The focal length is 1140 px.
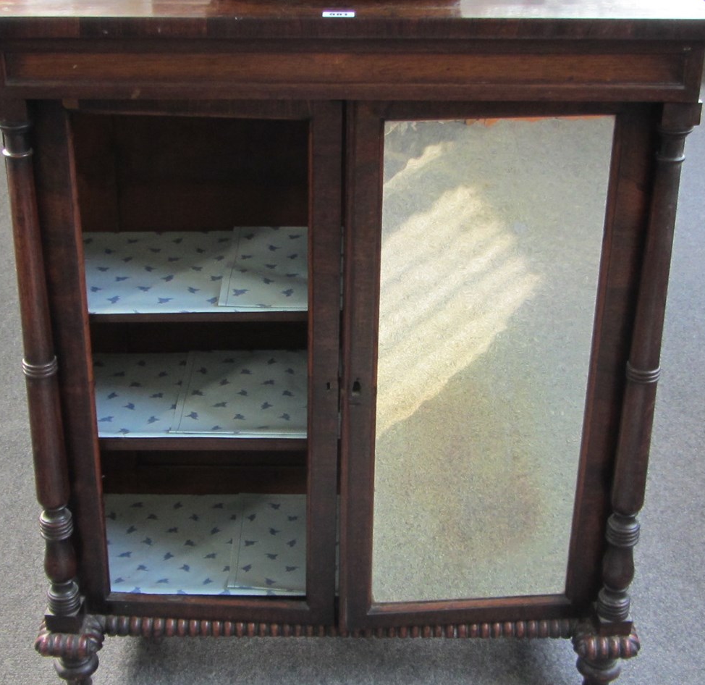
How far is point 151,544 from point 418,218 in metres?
0.66

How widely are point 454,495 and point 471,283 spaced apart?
304 millimetres

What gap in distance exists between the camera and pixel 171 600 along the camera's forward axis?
5.29ft

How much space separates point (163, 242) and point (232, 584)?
1.63ft

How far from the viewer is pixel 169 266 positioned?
158cm

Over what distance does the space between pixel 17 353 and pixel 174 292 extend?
1.07 meters

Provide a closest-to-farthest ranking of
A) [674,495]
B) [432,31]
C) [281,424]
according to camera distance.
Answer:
[432,31] → [281,424] → [674,495]

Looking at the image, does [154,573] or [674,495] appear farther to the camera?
[674,495]

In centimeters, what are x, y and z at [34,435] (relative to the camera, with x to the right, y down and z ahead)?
(-41, 12, 146)

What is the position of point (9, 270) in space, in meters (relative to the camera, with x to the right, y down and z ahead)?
(-0.84, -0.18, 2.78)

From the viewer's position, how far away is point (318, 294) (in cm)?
141

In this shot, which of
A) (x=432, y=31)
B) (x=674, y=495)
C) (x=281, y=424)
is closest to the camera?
(x=432, y=31)

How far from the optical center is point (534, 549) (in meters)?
1.60

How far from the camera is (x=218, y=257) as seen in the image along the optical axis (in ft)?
5.22

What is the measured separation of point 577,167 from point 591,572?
0.59 meters

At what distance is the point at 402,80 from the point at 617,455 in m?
0.58

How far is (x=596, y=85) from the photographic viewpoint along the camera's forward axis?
1.28 m

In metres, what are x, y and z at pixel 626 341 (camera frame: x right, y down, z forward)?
(0.35, 0.00, 1.45)

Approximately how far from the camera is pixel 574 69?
1.27m

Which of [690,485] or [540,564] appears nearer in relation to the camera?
[540,564]

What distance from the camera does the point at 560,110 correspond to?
132 centimetres

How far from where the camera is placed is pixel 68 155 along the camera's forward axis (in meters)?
1.33

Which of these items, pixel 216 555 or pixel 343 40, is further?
pixel 216 555
